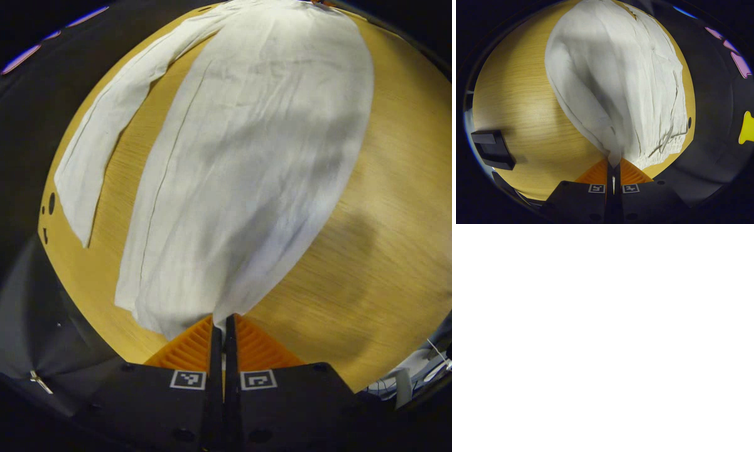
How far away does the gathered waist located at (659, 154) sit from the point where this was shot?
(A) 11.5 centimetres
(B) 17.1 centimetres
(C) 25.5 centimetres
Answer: (B)
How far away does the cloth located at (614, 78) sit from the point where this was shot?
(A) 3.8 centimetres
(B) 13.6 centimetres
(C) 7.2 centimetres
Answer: (B)
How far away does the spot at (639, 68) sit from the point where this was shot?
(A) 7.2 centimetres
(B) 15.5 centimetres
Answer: (B)
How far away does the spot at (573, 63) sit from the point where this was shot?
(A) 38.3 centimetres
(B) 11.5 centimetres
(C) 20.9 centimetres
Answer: (B)
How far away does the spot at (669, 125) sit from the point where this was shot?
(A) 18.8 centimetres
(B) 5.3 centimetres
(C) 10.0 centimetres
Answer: (A)
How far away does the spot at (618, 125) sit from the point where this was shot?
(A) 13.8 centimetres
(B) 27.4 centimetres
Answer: (A)
